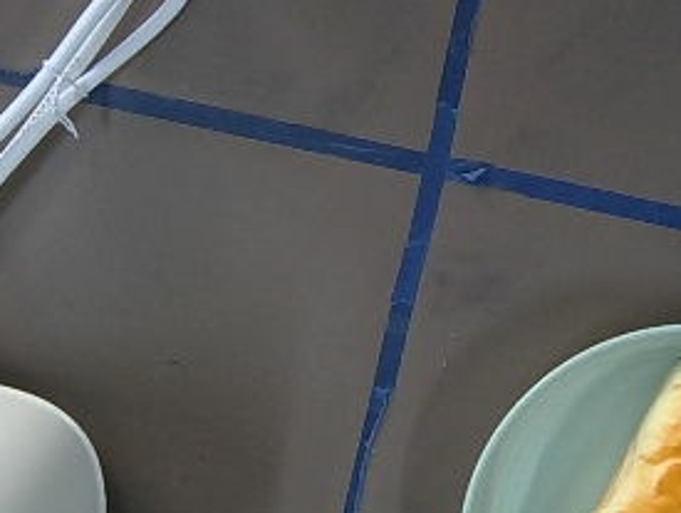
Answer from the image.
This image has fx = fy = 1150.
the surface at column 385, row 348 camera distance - 0.513 m
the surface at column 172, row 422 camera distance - 0.518 m
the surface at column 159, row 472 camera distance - 0.521 m
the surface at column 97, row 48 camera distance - 0.487 m
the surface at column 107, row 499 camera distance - 0.523 m
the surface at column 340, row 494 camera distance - 0.522 m
